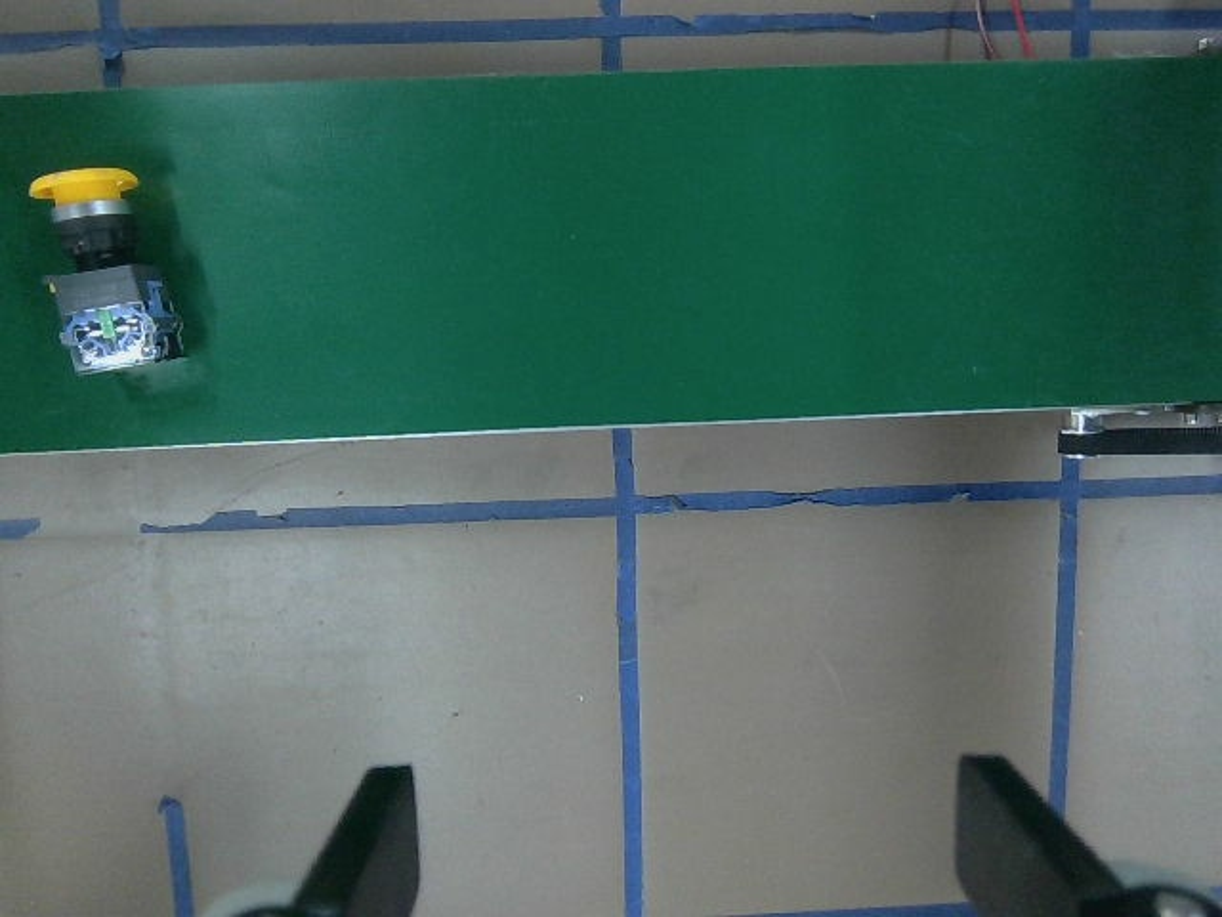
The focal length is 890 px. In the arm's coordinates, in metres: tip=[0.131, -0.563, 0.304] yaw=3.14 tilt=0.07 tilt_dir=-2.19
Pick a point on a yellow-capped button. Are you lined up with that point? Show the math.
Yellow-capped button: at (73, 186)
Going straight down, the gripper lands at: (617, 535)
Error right in the picture ≈ -0.219 m
Error up in the picture ≈ 0.163 m
Picture right, in the arm's axes = (cos(yaw), sin(yaw)) = (cos(3.14), sin(3.14)) = (-1.000, 0.002)
Picture up, in the arm's axes = (-sin(yaw), cos(yaw)) = (-0.002, -1.000)
Move = error right · picture right + error up · picture up = -0.219 · (-1.000, 0.002) + 0.163 · (-0.002, -1.000) = (0.219, -0.163) m
Target = tip + move = (0.131, -0.563) + (0.219, -0.163) = (0.350, -0.726) m
Distance to move = √(0.219² + (-0.163)²) = 0.273 m
Lined up (within 0.02 m)? 0.273 ≥ 0.02, so no
